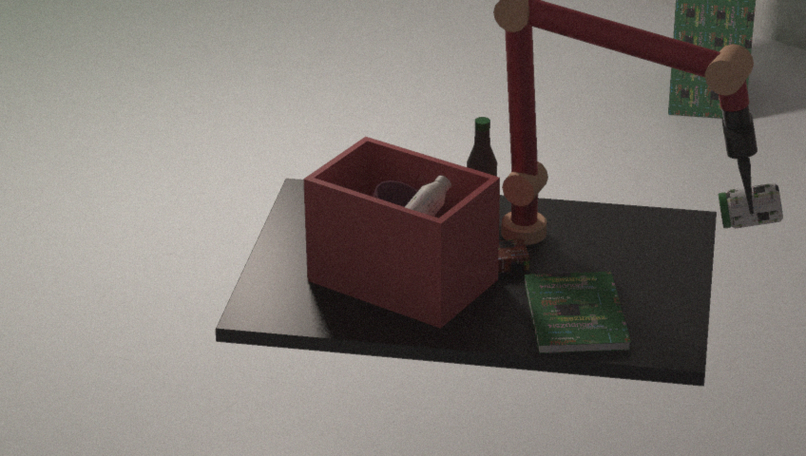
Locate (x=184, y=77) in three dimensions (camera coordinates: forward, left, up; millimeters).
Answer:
(5884, 658, 454)

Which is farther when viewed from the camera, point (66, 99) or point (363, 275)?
point (66, 99)

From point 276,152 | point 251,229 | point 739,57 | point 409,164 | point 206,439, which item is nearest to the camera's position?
point 739,57

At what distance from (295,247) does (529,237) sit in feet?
1.497

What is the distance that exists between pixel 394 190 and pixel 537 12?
1.386ft

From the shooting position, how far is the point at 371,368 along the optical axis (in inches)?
178.78

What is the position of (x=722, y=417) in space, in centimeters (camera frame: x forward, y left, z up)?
(436.2, -71.5, -42.4)

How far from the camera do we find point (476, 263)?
3.591 m

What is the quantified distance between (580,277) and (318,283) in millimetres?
491

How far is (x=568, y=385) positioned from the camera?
447.5cm

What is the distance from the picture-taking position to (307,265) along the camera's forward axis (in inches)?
144.45

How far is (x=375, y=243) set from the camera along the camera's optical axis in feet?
11.624

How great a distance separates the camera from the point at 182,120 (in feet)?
18.504

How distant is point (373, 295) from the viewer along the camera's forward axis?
3.605m

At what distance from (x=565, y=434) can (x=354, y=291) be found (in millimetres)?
885

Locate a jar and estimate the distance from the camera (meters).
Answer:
(761, 206), 3.539 meters

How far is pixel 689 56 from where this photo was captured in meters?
3.441

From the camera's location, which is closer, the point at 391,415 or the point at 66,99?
the point at 391,415
